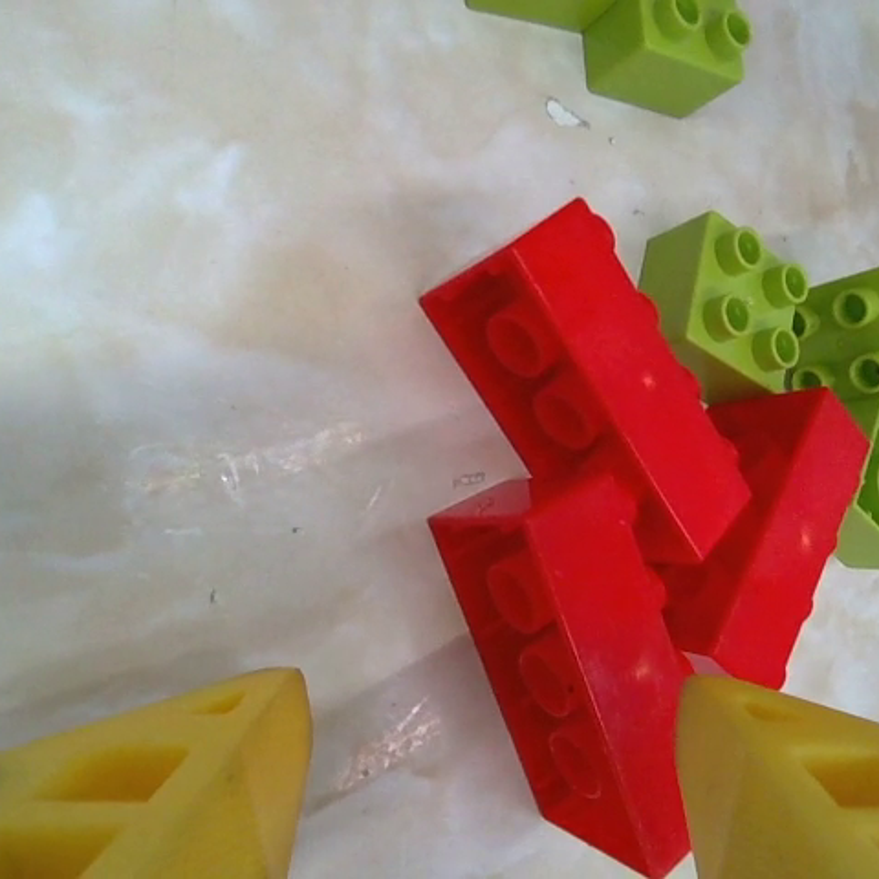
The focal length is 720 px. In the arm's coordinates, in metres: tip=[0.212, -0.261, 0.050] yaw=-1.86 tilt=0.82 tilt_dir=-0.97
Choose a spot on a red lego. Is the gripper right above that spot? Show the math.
Red lego: pixel (574, 678)
Spot straight below the gripper: (374, 670)
Error right in the image ≈ 0.022 m
Error up in the image ≈ 0.000 m
Image right, in the arm's axes = (cos(yaw), sin(yaw)) = (cos(-1.86), sin(-1.86)) = (-0.285, -0.958)
Image up, in the arm's axes = (-sin(yaw), cos(yaw)) = (0.958, -0.285)
Move = error right · image right + error up · image up = 0.022 · (-0.285, -0.958) + 0.000 · (0.958, -0.285) = (-0.006, -0.021) m
Target = tip + move = (0.212, -0.261) + (-0.006, -0.021) = (0.206, -0.282) m
Distance to move = √((-0.006)² + (-0.021)²) = 0.022 m
Lined up (within 0.02 m)? 0.022 ≥ 0.02, so no
